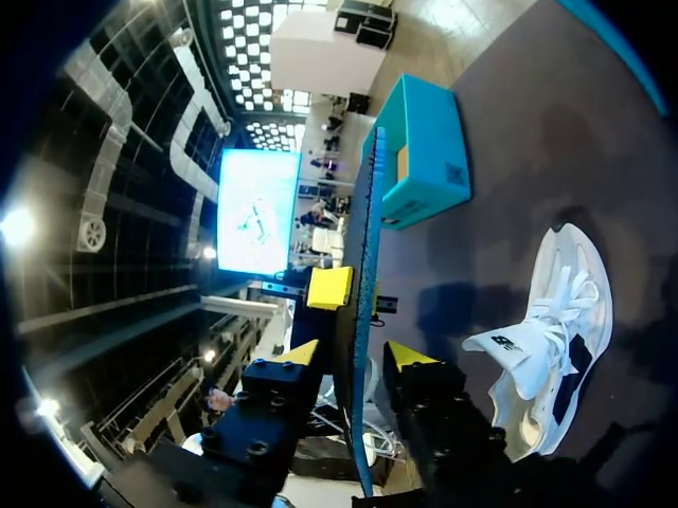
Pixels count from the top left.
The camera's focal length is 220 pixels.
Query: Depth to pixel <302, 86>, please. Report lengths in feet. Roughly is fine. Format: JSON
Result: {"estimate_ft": 15}
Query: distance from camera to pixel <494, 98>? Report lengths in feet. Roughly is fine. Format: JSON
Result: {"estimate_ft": 1}
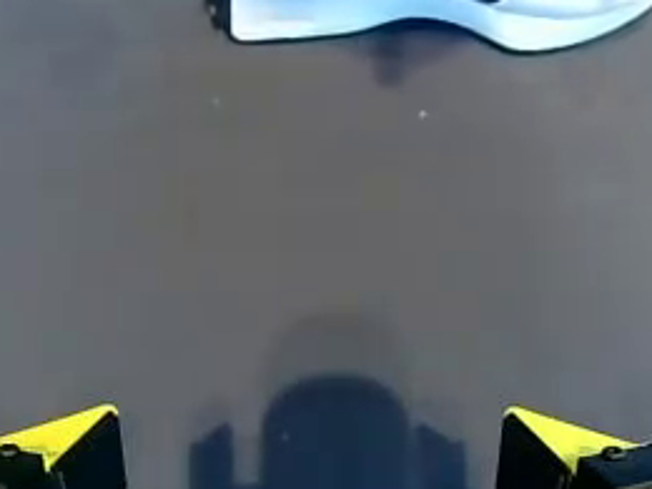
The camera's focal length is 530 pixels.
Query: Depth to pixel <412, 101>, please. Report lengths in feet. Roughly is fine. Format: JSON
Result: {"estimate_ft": 1}
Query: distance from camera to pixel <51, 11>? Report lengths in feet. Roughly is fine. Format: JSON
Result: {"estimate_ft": 1}
